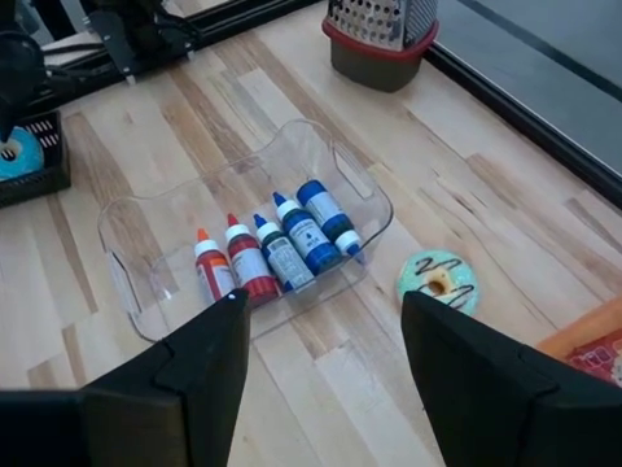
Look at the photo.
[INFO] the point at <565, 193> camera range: 535 millimeters
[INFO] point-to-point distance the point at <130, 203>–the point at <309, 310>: 278 millimeters
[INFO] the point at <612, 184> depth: 526 millimeters
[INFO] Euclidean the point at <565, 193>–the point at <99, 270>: 581 millimeters
